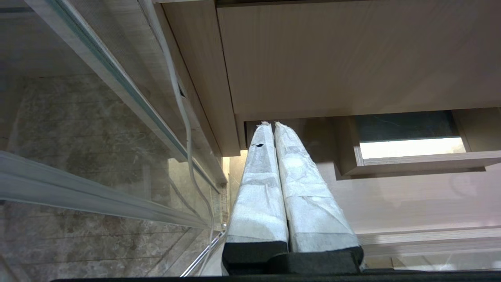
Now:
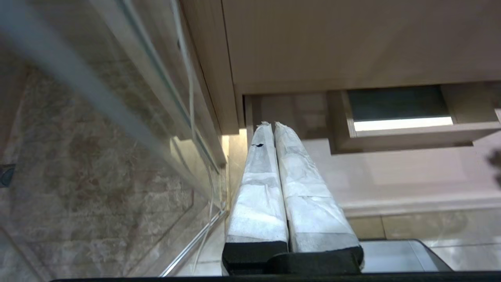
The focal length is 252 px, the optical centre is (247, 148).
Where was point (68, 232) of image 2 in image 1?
[64, 253]
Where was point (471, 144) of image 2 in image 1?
[483, 169]
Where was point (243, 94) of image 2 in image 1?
[245, 121]
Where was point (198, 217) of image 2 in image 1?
[198, 239]
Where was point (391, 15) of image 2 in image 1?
[407, 52]
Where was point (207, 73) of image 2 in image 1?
[207, 104]
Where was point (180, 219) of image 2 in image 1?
[179, 240]
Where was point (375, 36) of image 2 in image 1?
[388, 70]
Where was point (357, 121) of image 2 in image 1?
[365, 145]
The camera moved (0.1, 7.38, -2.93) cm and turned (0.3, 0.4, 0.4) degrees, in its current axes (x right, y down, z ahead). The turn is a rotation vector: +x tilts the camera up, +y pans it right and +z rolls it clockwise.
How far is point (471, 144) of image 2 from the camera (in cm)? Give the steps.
Same point in image 1: (483, 169)
Lens distortion: too large to triangulate
Depth by eye: about 75.7 cm
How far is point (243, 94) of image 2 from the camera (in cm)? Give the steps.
Same point in image 1: (245, 121)
Lens distortion: small
Corrected for the turn = (245, 121) rotated by (-0.3, -0.4, -0.4) degrees = (243, 122)
Parallax in y = 122 - 94 = 28 px
Pixels from centre = 122 - 148 = -26 px
Depth = (focal length * move down - pixels from centre * move ahead) / parallax = (252 * 7.38 - (-26) * (-2.93)) / 28 = (1859.76 - 76.18) / 28 = 1783.58 / 28 = 63.7 cm
